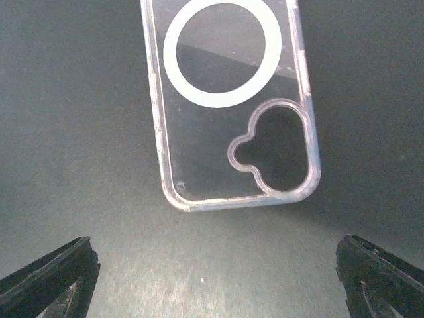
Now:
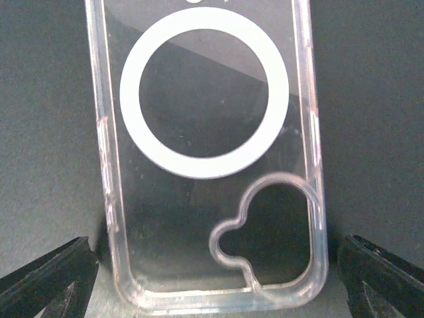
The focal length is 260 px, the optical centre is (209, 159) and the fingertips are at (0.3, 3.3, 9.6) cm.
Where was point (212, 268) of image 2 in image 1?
[231, 179]
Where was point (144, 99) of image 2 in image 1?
[179, 56]
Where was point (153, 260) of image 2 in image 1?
[188, 170]
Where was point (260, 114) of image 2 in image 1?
[260, 58]
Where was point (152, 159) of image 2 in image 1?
[185, 97]
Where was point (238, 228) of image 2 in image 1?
[248, 141]
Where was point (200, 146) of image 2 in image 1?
[219, 85]
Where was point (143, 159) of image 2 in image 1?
[180, 98]
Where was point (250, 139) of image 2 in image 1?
[253, 76]
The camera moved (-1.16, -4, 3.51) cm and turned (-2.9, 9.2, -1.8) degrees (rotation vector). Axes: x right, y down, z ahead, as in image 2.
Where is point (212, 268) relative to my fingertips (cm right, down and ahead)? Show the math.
Match in image 1: (231, 179)
Lens distortion: small
With the camera's turn undone = (231, 179) rotated by (2.9, -9.2, 1.8) degrees = (189, 166)
Parallax in y = 166 - 268 = -102 px
Pixels from centre = 166 - 159 = 7 px
Depth = (focal length * move down - pixels from centre * move ahead) / parallax = (260 * (-4) - 7 * 3.51) / (-102) = (-1040 - 24.57) / (-102) = -1064.57 / (-102) = 10.4 cm
Right of the camera = (x - centre x) * depth / focal length = (212 - 209) * 10.4 / 260 = 0.1 cm
Down from the camera = (y - centre y) * depth / focal length = (268 - 159) * 10.4 / 260 = 4.4 cm
From the fingertips = (right, down, depth) - fingertips = (0.1, 4.4, 10.4) - (0.3, 3.3, 9.6) = (-0.2, 1.1, 0.8) cm
Is that point where the fingertips would close? maybe
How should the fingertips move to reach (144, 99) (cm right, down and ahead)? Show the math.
Match in image 1: (179, 56)
Lens distortion: small
With the camera's turn undone = (179, 56) rotated by (2.9, -9.2, 1.8) degrees = (138, 35)
Parallax in y = 35 - 99 = -64 px
Pixels from centre = 35 - 159 = -124 px
Depth = (focal length * move down - pixels from centre * move ahead) / parallax = (260 * (-4) - (-124) * 3.51) / (-64) = (-1040 - (-435.24)) / (-64) = -604.76 / (-64) = 9.4 cm
Right of the camera = (x - centre x) * depth / focal length = (144 - 209) * 9.4 / 260 = -2.4 cm
Down from the camera = (y - centre y) * depth / focal length = (99 - 159) * 9.4 / 260 = -2.2 cm
From the fingertips = (right, down, depth) - fingertips = (-2.4, -2.2, 9.4) - (0.3, 3.3, 9.6) = (-2.7, -5.5, -0.2) cm
Is that point where the fingertips would close? no
